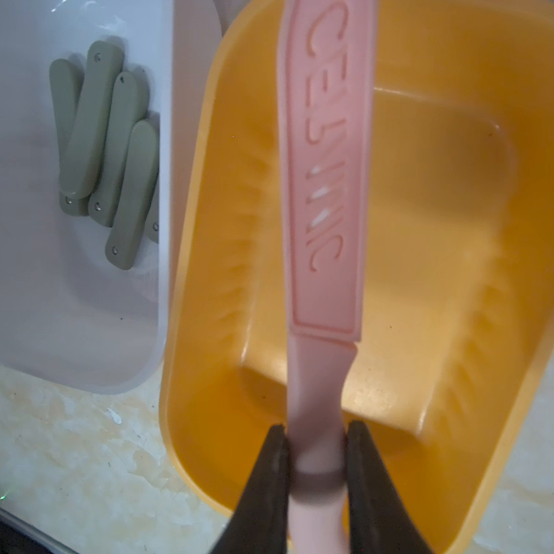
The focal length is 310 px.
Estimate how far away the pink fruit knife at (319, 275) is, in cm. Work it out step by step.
True size ≈ 2.0 cm
Edge pixels: (285, 274), (362, 278)
Size in pixels = √((362 - 285)² + (278 - 274)²) = 77 px
Depth = focal length · true size / size in pixels = 310 · 2.0 / 77 = 8.1 cm
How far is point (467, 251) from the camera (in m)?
0.18
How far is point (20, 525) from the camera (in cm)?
31.7
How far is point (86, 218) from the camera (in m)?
0.24
